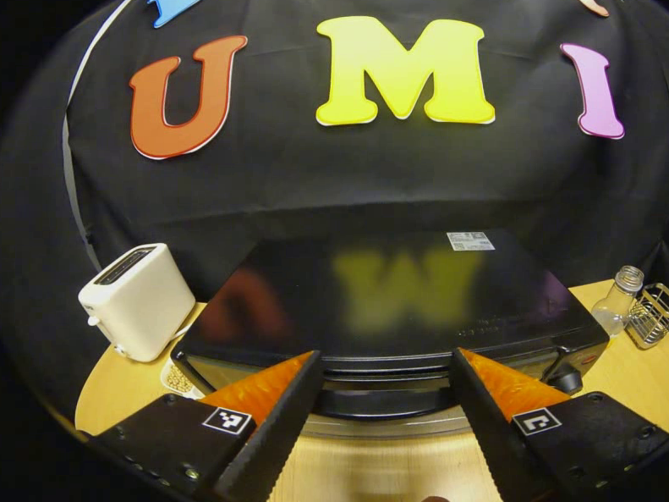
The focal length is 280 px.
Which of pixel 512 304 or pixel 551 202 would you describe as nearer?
pixel 512 304

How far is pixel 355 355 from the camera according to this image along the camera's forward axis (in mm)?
143

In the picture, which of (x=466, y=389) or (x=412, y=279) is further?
(x=412, y=279)

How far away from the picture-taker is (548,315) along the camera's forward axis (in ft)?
0.441

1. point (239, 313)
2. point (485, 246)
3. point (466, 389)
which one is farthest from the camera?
point (485, 246)

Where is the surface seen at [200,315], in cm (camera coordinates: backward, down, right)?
(-19.4, 5.7, -11.0)

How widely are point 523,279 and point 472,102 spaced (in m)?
0.376

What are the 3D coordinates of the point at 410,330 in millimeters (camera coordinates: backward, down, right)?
(-154, 56, 45)

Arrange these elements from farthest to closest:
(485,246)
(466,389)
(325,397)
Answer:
(485,246), (325,397), (466,389)

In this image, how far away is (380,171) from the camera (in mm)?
435

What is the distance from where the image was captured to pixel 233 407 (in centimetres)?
8.6

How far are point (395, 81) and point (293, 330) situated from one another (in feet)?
1.449

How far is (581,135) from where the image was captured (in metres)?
0.320

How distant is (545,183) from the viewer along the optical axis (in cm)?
39.0

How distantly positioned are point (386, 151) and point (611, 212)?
0.569 m

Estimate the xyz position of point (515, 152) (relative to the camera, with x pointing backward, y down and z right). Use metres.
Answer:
(-0.378, -0.206, 0.319)

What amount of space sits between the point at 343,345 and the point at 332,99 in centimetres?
42.3

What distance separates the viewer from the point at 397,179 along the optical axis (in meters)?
0.437

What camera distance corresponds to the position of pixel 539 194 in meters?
0.403

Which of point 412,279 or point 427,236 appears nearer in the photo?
point 412,279

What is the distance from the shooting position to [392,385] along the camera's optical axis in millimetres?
132

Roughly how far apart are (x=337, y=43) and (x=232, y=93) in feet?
0.692

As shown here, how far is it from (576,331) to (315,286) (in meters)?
0.196
